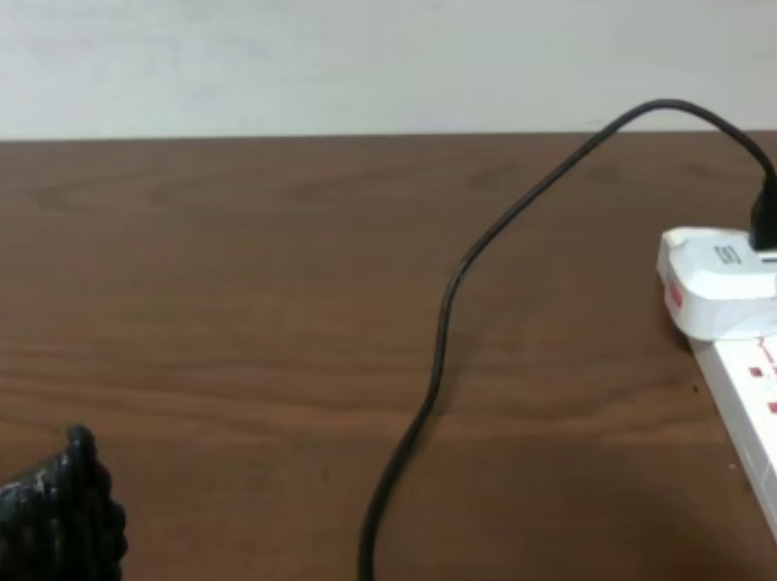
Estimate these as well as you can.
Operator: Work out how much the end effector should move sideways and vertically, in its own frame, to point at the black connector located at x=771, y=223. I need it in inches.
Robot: Right: 5.8 inches, down: 2.3 inches
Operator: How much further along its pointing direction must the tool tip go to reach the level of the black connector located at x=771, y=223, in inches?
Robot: Roughly 9.4 inches
